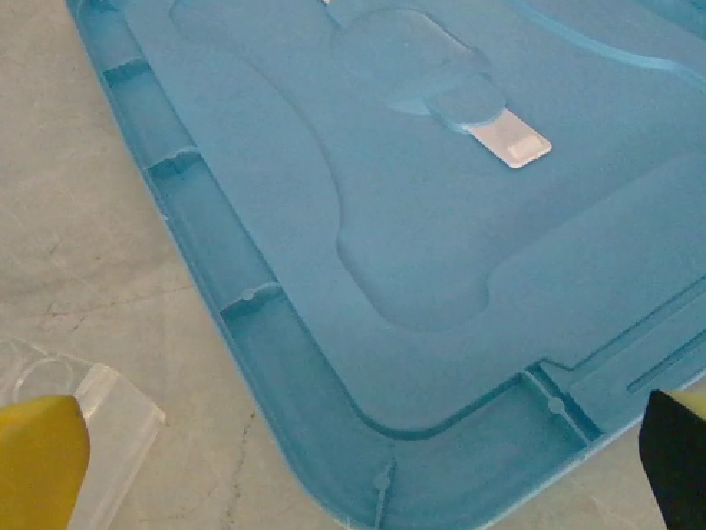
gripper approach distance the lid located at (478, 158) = 125 mm
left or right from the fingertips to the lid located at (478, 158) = Right
